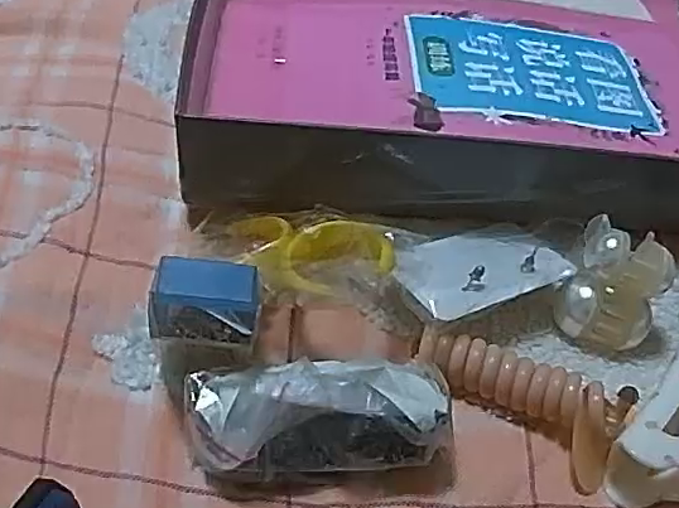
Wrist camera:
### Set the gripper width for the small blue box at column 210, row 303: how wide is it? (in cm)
About 3.2 centimeters.

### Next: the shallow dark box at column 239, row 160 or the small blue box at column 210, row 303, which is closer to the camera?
The small blue box.

